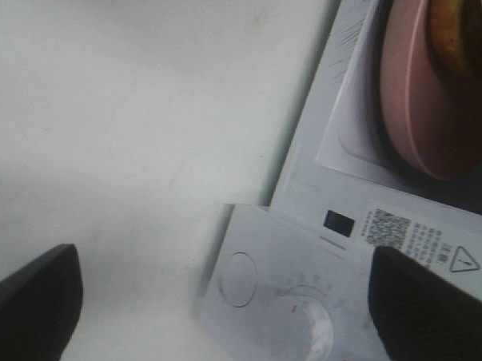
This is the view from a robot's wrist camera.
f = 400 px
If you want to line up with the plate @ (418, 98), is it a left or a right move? Right
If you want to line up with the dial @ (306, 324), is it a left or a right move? Right
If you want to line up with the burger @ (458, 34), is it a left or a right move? Right
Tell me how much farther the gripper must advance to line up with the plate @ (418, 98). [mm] ~216 mm
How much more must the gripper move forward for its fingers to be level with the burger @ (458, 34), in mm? ~200 mm
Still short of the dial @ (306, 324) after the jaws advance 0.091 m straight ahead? No
